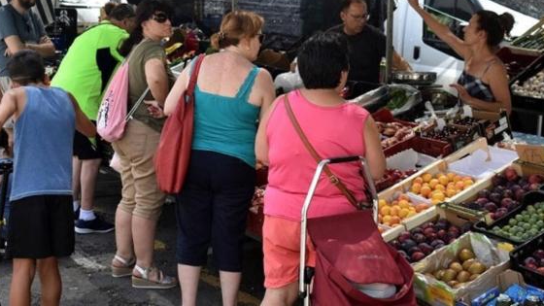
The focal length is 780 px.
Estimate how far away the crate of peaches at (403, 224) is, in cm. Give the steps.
Edge pixels: (381, 234), (435, 205)
Physical span ≈ 36.4 cm
Span in pixels = √((435 − 381)² + (234 − 205)²) = 61 px
Distance from the camera = focal length × physical span / span in pixels = 780 × 36.4 / 61 = 465.4 cm
